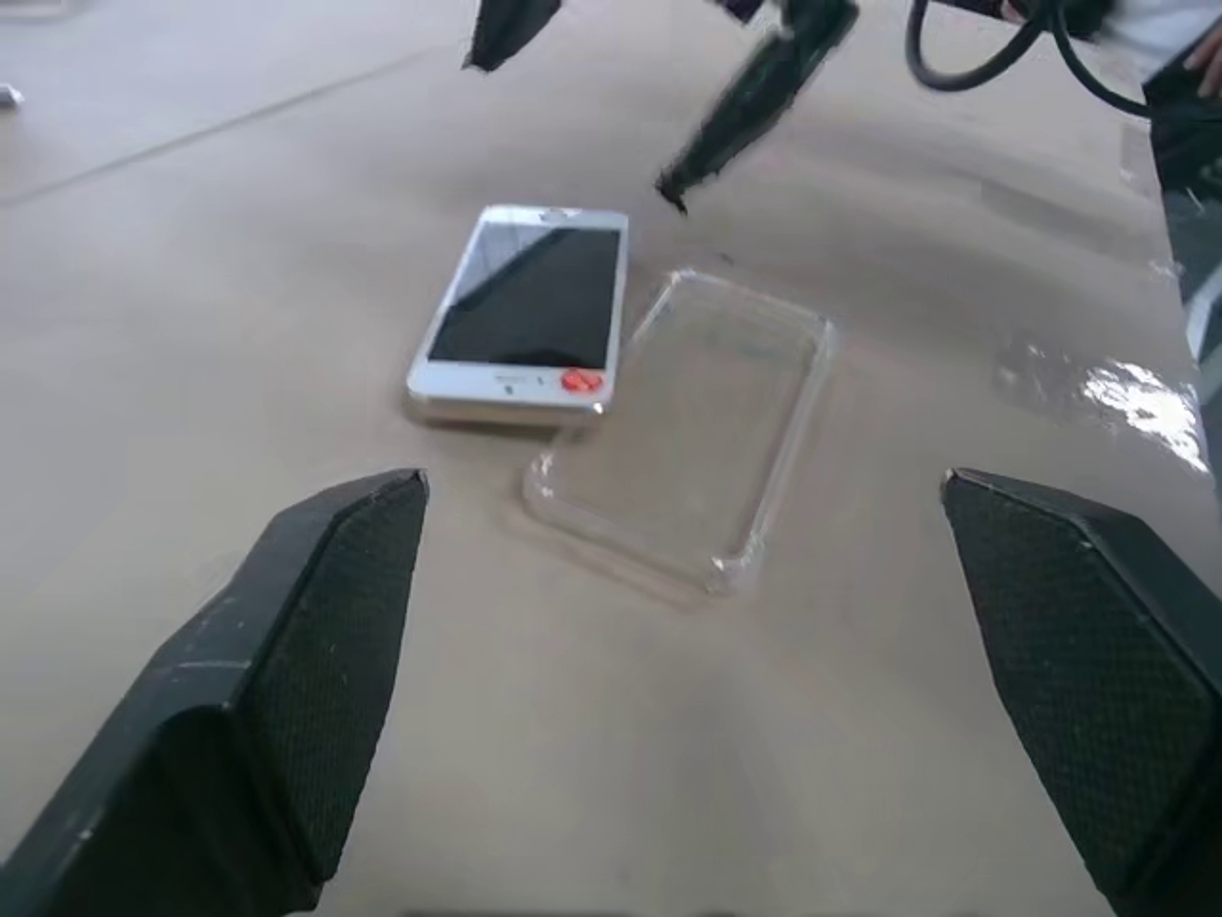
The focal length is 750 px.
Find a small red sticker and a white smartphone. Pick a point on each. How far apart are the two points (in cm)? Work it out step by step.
Small red sticker: pixel (579, 381), depth ≈ 19.5 cm
White smartphone: pixel (520, 348), depth ≈ 20.2 cm
Offset across the image ≈ 1.9 cm
Depth offset = 20.2 - 19.5 = 0.7 cm
Distance = sqrt(offset across the image^2 + depth offset^2) = sqrt(1.9^2 + 0.7^2) = 2.0 cm
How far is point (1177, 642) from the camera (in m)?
0.06
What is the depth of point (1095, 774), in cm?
6.8
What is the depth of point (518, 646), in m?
0.14
